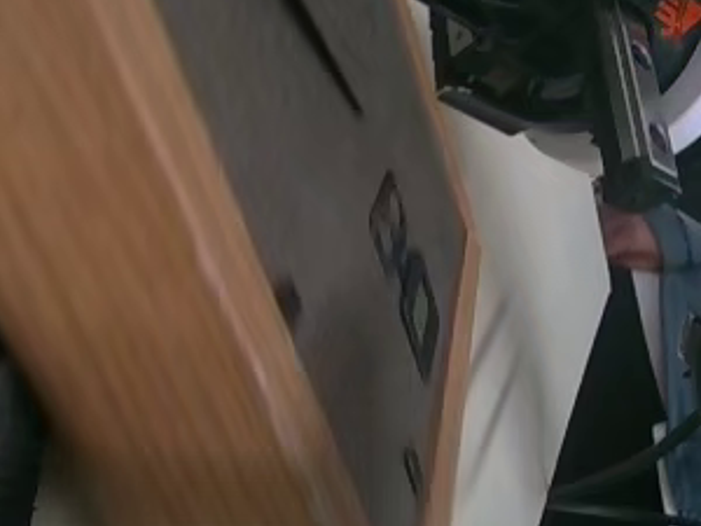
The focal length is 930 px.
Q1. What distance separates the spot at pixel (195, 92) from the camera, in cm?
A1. 7.6cm

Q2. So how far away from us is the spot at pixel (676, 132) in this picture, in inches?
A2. 8.0in

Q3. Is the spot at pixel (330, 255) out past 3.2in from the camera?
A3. yep

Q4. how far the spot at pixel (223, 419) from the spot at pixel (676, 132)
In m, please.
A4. 0.153m

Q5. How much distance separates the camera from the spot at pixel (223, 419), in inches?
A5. 3.1in

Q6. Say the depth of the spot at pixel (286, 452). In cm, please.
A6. 8.0cm

